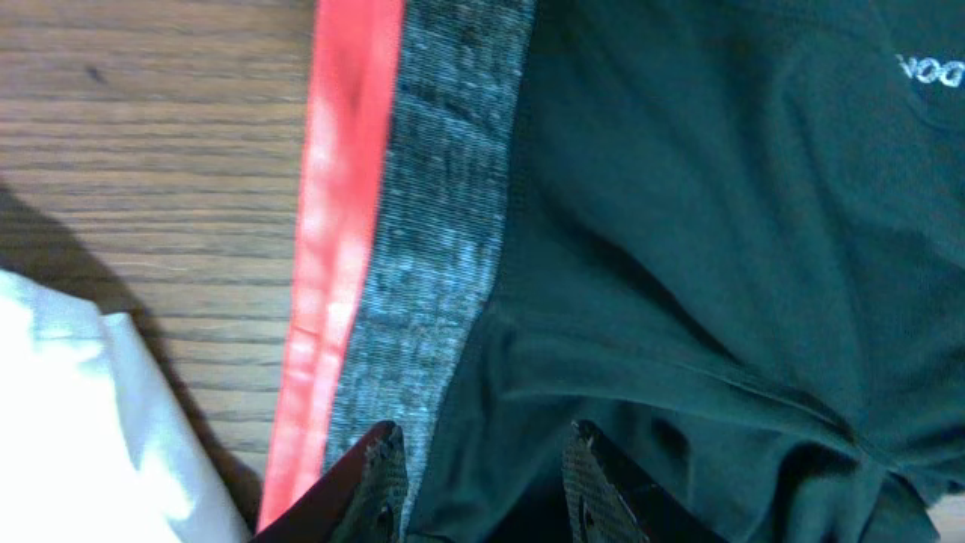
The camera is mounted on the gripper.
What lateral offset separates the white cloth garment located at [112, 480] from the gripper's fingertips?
11.2 cm left
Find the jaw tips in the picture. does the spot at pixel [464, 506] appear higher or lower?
Lower
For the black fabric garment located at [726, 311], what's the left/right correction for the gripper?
9.0 cm right
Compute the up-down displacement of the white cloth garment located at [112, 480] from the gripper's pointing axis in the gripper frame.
5.0 cm down
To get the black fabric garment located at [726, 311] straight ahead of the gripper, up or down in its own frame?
Down
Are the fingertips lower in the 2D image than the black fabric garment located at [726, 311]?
Yes
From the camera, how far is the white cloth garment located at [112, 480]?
About 14.7 cm
